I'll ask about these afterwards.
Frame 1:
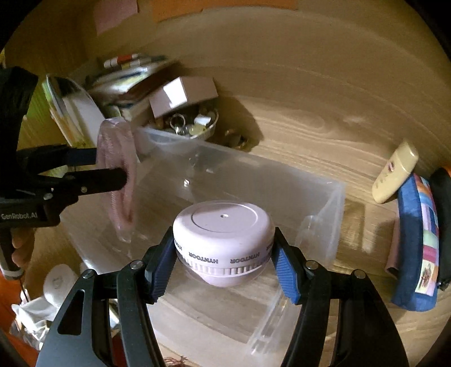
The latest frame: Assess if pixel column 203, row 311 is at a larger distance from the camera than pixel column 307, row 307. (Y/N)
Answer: Y.
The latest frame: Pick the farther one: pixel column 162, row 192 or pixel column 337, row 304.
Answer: Pixel column 162, row 192.
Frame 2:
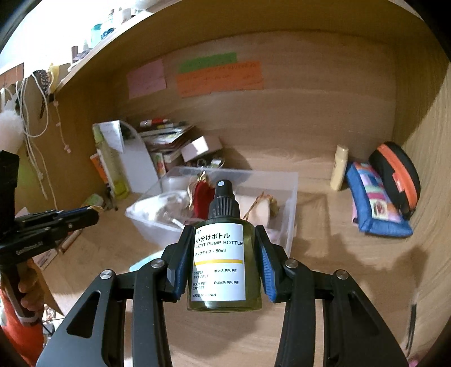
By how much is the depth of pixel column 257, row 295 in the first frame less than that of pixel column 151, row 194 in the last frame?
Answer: 162 mm.
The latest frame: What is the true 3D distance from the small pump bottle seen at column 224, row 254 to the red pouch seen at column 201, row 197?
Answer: 195 mm.
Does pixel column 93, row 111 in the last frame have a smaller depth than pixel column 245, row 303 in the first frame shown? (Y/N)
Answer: N.
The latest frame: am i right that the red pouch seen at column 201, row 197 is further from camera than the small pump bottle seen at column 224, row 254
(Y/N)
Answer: Y.
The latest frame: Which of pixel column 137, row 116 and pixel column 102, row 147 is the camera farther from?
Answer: Pixel column 137, row 116.
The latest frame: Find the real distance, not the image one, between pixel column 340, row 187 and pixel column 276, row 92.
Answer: 246 mm.
